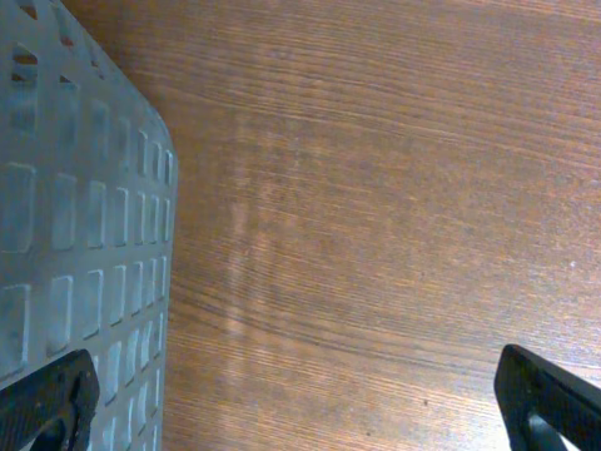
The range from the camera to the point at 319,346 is 11.9 in.
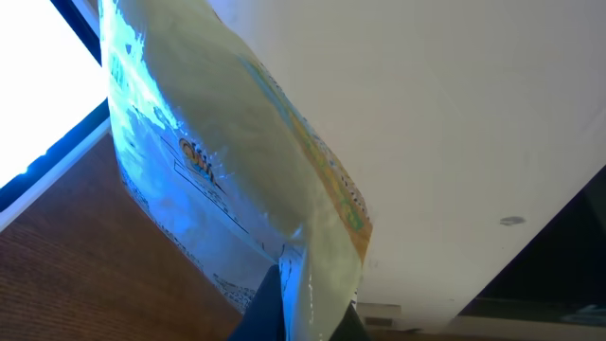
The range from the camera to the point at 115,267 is 10.0 in.
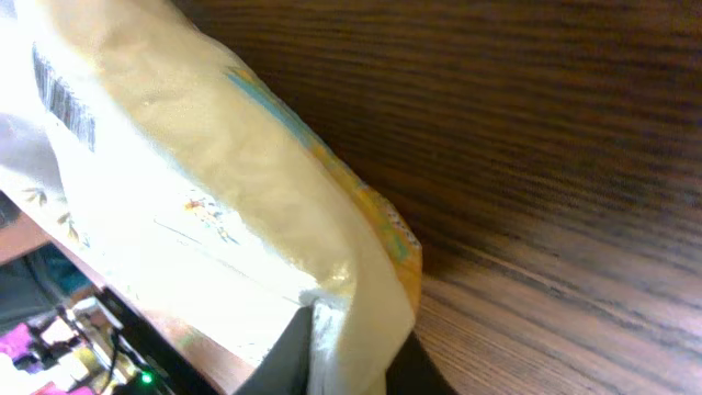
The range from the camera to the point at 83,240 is 6.4 in.
